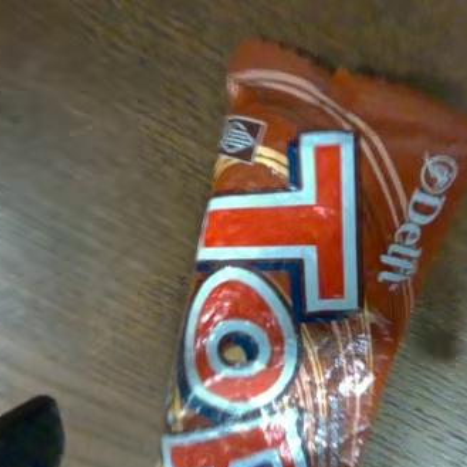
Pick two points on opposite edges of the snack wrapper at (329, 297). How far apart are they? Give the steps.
True size ≈ 4.6 cm
Edges: (195, 273), (409, 312)
Apparent size = √((409 − 195)² + (312 − 273)²) = 218 px
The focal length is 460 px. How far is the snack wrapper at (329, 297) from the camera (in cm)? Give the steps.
Depth = focal length × true size ÷ apparent size = 460 × 4.6 ÷ 218 = 9.7 cm
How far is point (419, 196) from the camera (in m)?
0.09
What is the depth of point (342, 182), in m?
0.09
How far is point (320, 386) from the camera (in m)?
0.10
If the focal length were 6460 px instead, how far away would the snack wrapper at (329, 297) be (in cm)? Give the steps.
Depth = focal length × true size ÷ apparent size = 6460 × 4.6 ÷ 218 = 136.3 cm
